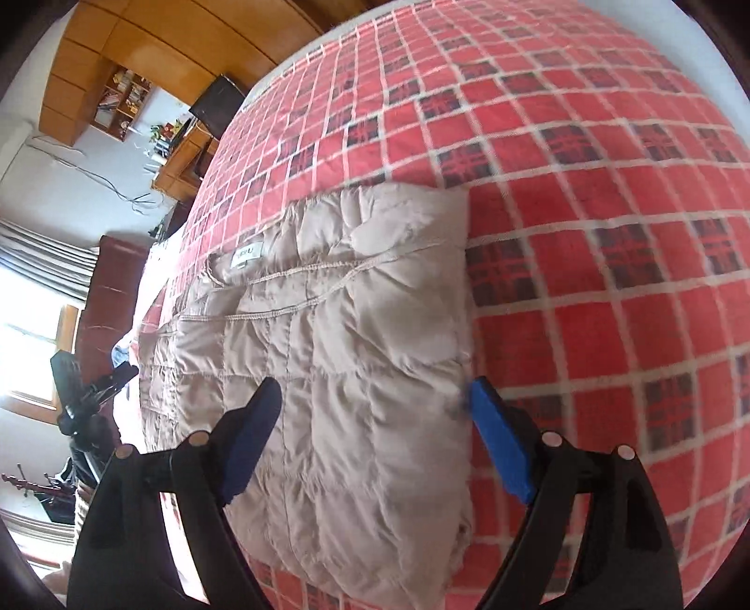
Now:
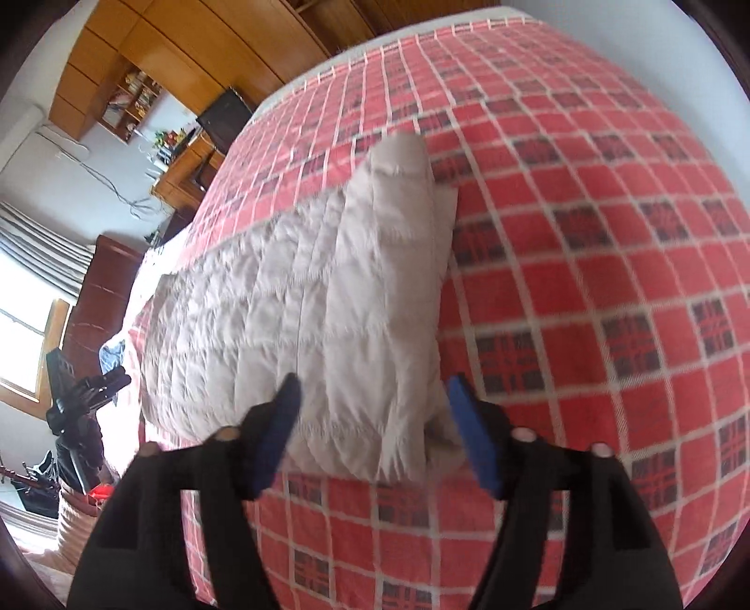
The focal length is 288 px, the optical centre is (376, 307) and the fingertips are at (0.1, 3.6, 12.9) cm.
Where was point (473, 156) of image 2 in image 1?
[492, 150]
